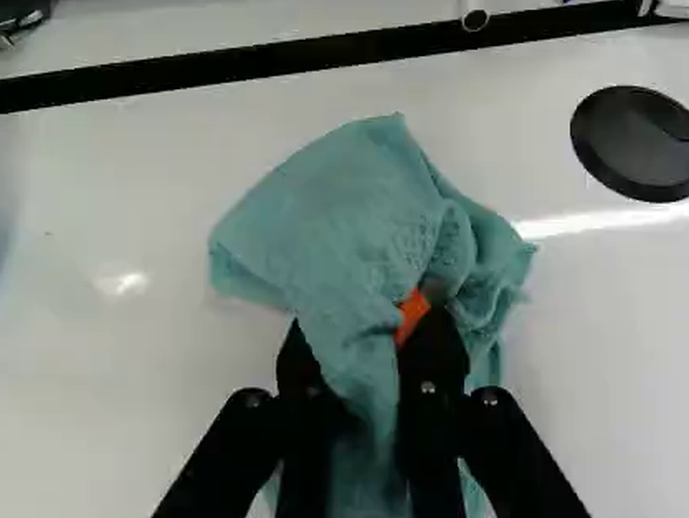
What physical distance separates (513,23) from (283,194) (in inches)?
10.40

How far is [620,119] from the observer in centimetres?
24.4

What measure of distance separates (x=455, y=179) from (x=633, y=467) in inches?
6.77

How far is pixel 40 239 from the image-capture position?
0.803 feet

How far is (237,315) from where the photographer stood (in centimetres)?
22.1

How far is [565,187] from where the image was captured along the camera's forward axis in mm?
233

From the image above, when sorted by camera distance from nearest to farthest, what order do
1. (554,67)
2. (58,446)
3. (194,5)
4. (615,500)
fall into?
(615,500) → (58,446) → (554,67) → (194,5)

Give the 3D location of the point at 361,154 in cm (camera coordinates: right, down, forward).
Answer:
(0.6, -3.7, 13.5)

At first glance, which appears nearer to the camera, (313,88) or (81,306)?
(81,306)

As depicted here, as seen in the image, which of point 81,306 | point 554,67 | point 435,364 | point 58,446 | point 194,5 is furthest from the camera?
point 194,5

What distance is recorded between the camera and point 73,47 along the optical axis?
286 millimetres

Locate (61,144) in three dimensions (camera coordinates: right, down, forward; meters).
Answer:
(-0.187, -0.076, 0.266)

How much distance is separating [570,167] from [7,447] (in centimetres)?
34.5

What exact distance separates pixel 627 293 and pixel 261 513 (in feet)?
0.71

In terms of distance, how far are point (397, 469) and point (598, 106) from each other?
0.26 meters

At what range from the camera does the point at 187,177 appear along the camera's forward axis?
252 millimetres

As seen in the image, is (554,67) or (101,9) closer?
(554,67)

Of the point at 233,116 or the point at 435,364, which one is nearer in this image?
the point at 435,364

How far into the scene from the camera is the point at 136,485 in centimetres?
19.4

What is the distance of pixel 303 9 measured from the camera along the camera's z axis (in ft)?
0.94

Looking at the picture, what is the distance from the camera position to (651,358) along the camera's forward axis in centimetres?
19.9

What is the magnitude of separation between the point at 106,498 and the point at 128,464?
0.052ft

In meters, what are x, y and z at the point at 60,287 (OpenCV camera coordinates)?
(-0.161, 0.015, 0.234)
